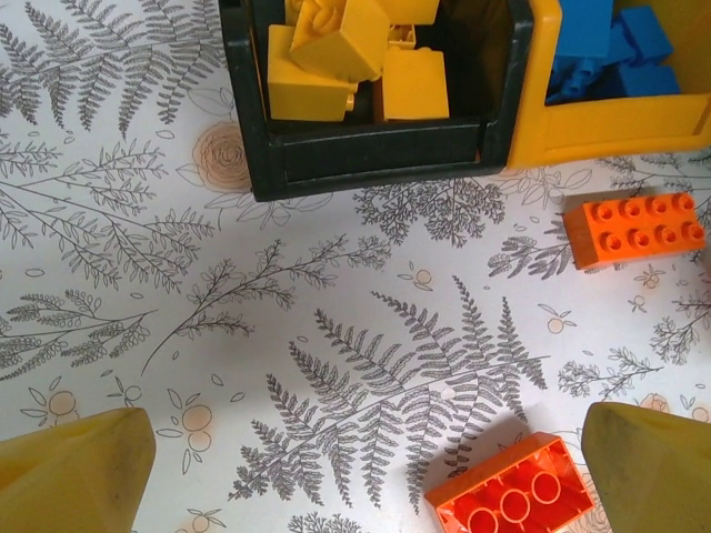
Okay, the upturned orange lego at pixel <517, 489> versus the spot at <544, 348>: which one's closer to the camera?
upturned orange lego at pixel <517, 489>
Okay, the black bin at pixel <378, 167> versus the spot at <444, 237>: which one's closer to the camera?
black bin at pixel <378, 167>
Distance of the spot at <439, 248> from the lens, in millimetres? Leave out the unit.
226
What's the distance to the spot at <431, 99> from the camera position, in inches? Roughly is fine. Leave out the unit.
8
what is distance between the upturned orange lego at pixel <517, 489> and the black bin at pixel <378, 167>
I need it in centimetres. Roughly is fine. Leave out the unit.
15
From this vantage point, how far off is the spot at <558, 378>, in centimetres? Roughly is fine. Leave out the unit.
22
